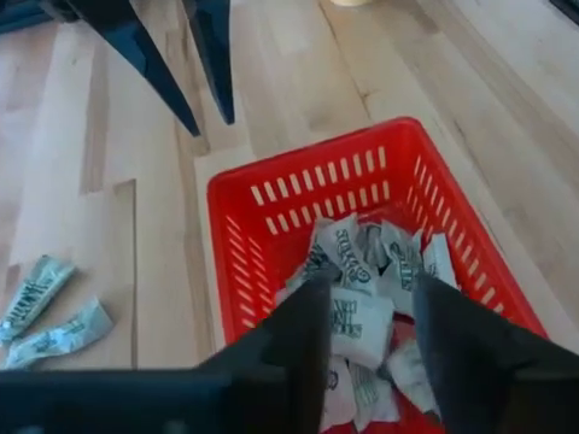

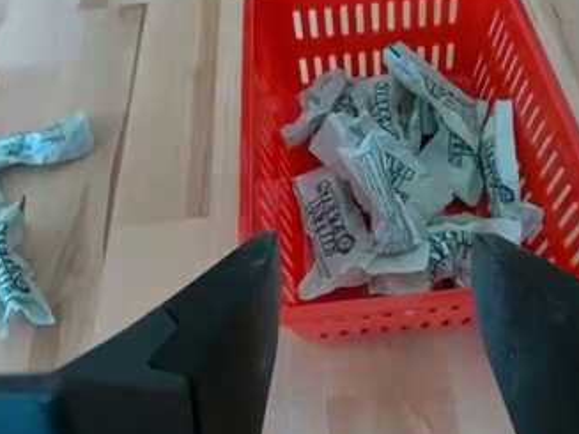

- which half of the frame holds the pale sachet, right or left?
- Left
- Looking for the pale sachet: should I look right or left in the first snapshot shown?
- Left
